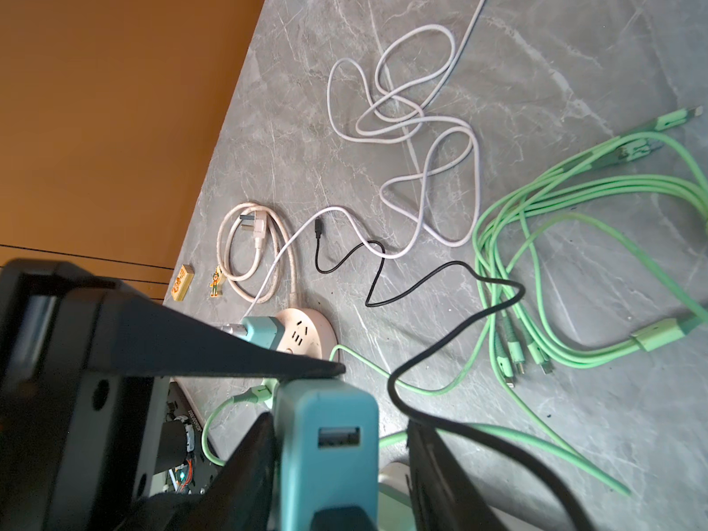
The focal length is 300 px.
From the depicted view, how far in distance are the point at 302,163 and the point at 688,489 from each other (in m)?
0.430

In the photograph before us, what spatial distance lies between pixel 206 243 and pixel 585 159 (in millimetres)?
538

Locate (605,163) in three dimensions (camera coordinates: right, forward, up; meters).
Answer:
(0.175, 0.214, 0.067)

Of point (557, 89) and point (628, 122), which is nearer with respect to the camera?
point (628, 122)

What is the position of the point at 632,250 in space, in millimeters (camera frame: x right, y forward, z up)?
(181, 204, 9)

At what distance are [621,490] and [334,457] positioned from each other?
0.717 ft

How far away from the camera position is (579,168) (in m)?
0.211

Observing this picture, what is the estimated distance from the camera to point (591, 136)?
22.7cm

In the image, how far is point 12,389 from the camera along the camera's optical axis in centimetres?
7.2

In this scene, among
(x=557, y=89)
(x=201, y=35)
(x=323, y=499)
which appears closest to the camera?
(x=323, y=499)

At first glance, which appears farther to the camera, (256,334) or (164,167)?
(164,167)

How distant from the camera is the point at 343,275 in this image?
1.122 ft

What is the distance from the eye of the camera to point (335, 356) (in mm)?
325

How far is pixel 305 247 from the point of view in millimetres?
385

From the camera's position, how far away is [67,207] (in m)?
0.489

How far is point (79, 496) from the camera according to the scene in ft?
0.254

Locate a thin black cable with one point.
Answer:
(427,276)

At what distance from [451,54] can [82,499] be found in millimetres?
372
